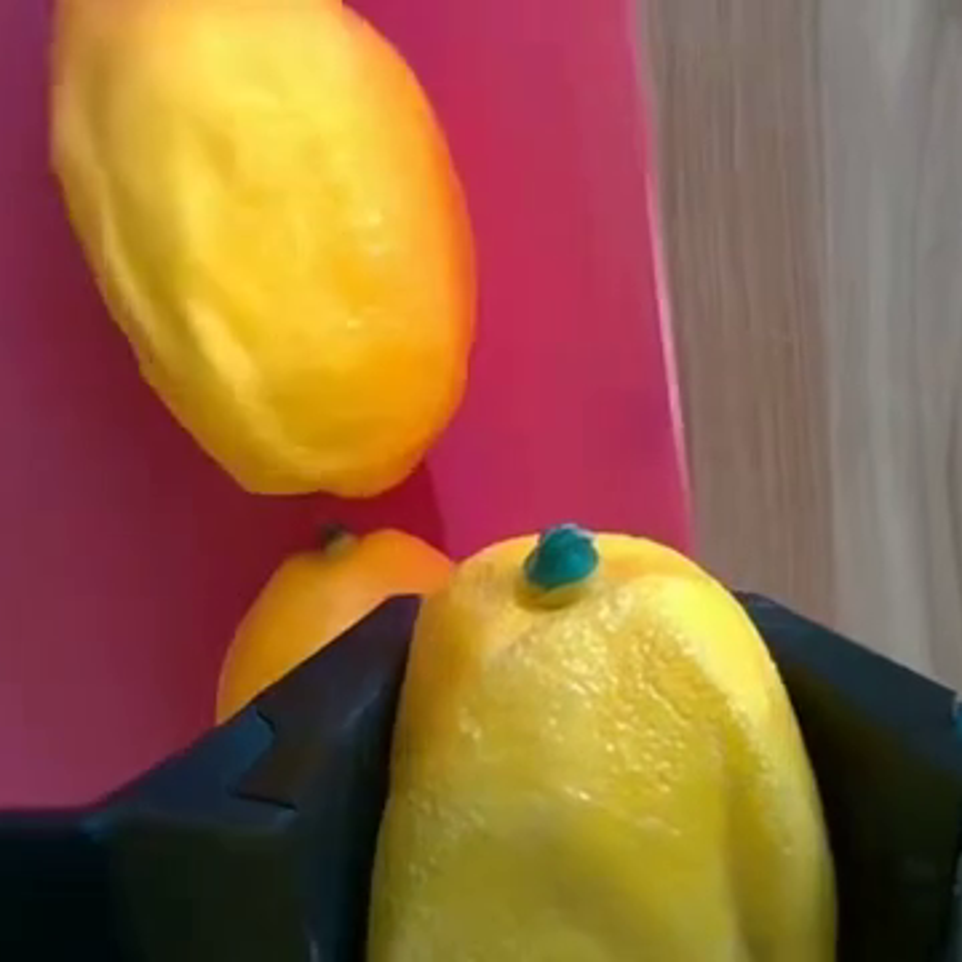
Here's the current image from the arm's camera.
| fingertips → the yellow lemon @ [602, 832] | 44 mm |
